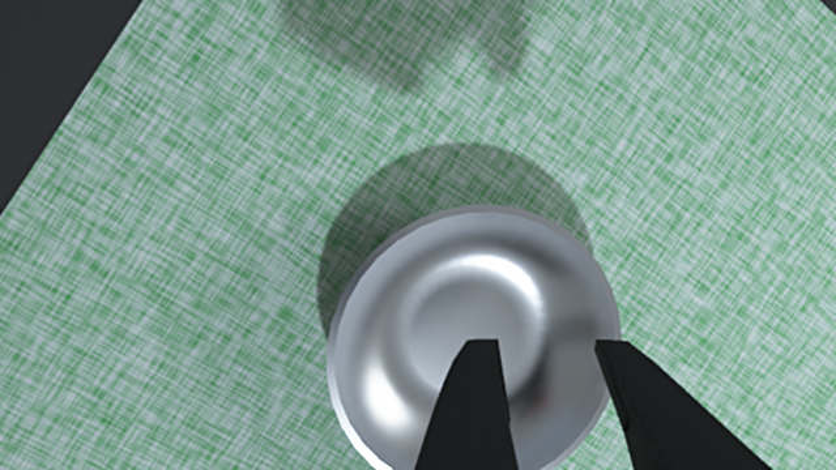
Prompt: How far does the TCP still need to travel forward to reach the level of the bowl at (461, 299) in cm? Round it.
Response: 7cm.

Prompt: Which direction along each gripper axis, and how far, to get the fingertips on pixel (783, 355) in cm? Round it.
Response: 14cm to the right, then 8cm down, then 9cm forward.

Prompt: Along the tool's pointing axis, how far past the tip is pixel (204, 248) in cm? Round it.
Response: 7cm.

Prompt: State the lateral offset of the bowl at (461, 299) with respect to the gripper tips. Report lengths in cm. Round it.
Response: 2cm to the left.

